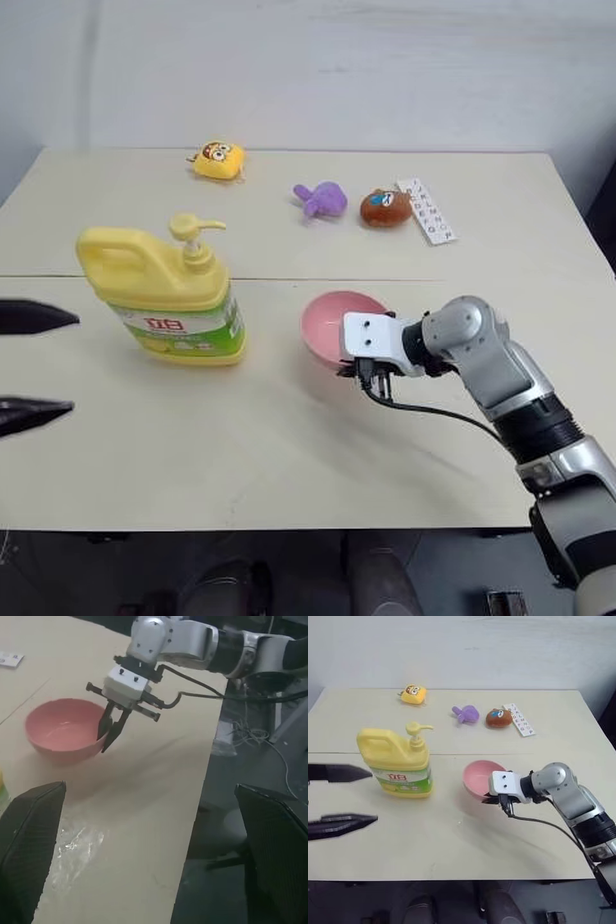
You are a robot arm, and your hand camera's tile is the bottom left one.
Check whether the distance from the camera to pixel (27,820) exceeds 2 in. Format: JSON

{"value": true}

In this picture, how far from the camera is pixel (126,717), in inches? Format: JSON

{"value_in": 15.1}

Please compute the straight-line distance between pixel (126,717) and the bowl near (60,728). (in inches) Format: JSON

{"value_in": 5.1}

What is the distance between pixel (137,778) and pixel (67,719), measured point to point, in inches? Format: JSON

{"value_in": 6.4}

